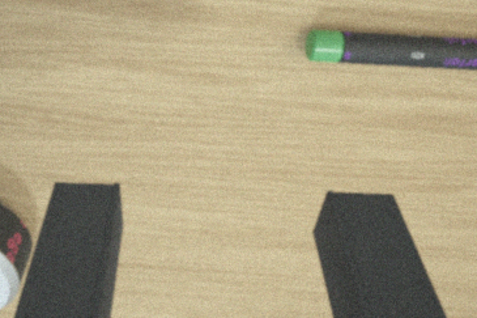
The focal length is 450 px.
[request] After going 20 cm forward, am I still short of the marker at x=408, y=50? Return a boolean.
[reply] False
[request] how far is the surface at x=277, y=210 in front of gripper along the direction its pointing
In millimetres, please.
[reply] About 99 mm, forward only.
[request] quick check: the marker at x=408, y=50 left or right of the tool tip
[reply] For the marker at x=408, y=50, it's right.
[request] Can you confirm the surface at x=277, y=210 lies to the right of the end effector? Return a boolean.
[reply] True
